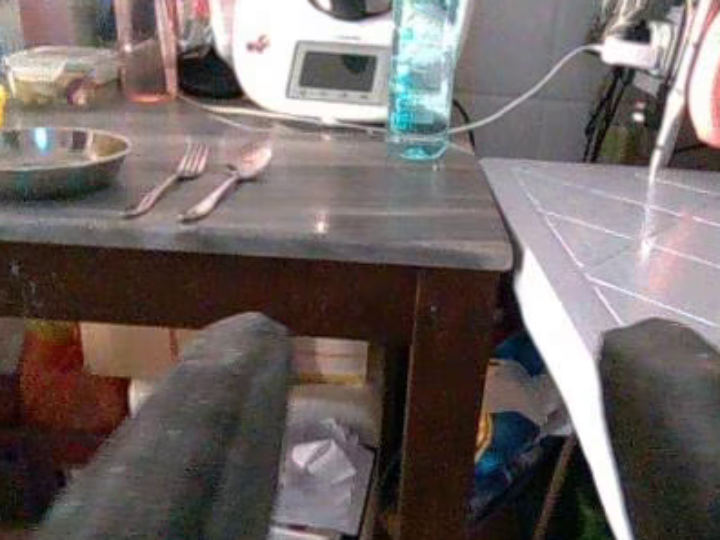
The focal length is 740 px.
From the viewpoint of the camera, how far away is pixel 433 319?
586mm

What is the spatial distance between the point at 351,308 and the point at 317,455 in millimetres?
486

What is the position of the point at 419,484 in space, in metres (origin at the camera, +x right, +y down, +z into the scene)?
(0.054, 0.193, 0.654)

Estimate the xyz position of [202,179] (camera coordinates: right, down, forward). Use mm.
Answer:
(-141, -81, 681)

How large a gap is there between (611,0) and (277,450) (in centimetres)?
103.5

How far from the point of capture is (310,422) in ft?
3.584

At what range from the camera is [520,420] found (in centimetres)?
91.8

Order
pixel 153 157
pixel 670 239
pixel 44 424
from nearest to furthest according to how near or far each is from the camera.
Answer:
pixel 670 239 < pixel 153 157 < pixel 44 424

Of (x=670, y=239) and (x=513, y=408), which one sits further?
(x=513, y=408)

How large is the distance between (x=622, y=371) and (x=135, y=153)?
2.386 feet

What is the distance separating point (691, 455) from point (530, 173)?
29.12 inches

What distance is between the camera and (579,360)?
1.253ft

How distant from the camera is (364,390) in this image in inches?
45.85

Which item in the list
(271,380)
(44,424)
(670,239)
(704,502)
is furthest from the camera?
(44,424)

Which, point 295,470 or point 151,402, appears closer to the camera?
point 151,402

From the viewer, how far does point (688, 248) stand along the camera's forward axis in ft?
1.847

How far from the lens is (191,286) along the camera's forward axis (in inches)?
23.22

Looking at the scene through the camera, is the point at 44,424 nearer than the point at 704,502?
No

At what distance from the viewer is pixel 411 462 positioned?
0.645 metres

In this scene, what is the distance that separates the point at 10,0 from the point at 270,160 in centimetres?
49.0

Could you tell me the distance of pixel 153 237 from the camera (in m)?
0.560

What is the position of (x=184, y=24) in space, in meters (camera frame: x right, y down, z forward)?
(-0.251, -0.352, 1.105)

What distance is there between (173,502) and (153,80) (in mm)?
1074
